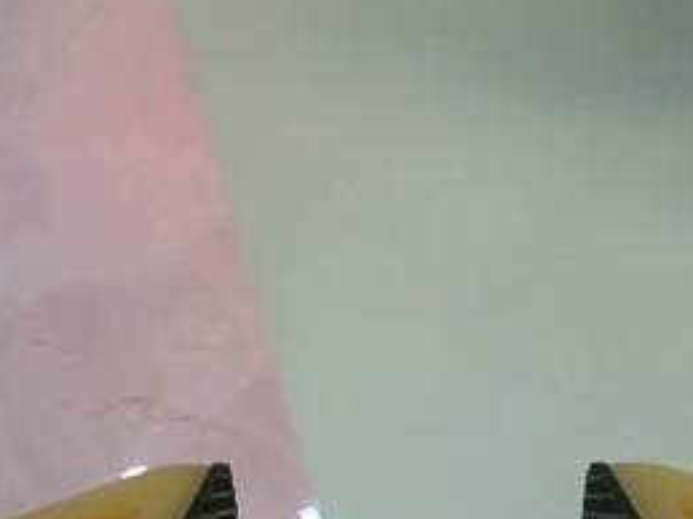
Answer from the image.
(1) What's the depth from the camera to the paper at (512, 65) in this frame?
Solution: 13.3 cm
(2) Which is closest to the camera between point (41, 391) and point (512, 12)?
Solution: Point (512, 12)
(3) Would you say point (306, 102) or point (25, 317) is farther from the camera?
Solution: Point (25, 317)
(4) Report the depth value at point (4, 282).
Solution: 24.3 cm
